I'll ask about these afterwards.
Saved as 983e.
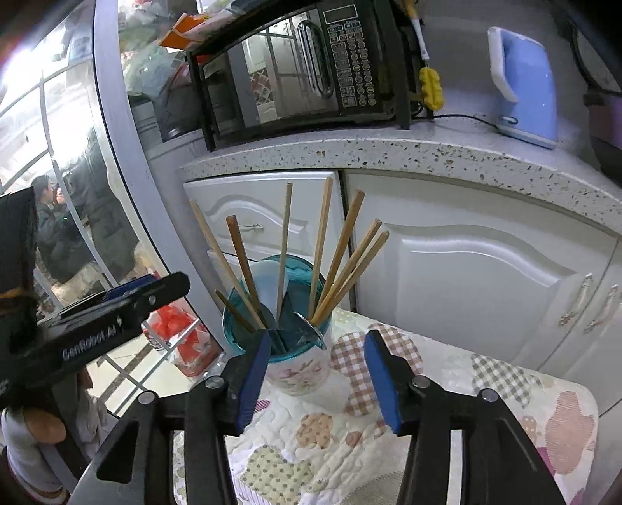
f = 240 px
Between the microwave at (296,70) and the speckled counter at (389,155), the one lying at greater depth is the microwave.
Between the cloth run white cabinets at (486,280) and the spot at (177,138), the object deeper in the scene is the spot at (177,138).
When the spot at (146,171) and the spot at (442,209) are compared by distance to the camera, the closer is the spot at (442,209).
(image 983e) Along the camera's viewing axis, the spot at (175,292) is 149 millimetres out.
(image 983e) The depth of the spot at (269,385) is 306 millimetres.
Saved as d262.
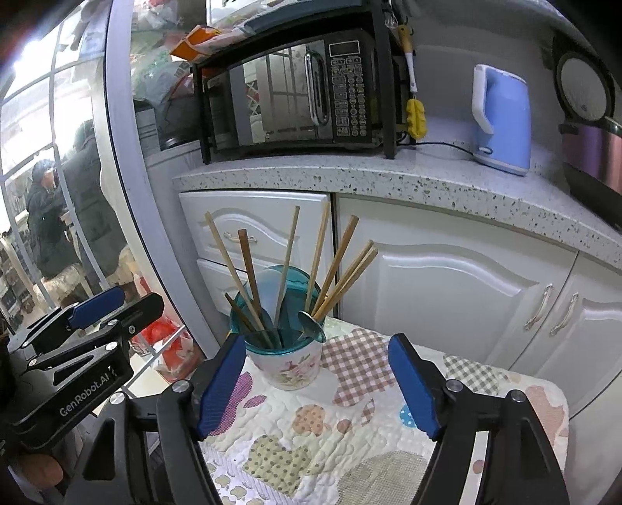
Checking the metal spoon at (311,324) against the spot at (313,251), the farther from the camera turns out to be the spot at (313,251).
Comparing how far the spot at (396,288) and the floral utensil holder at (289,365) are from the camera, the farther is the spot at (396,288).
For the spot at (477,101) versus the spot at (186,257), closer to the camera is the spot at (477,101).
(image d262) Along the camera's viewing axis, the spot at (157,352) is 647 millimetres out.
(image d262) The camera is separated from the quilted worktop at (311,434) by 264 millimetres.
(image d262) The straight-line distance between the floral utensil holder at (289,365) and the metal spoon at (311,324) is 76 millimetres.
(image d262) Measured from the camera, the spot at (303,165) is 368 millimetres away.
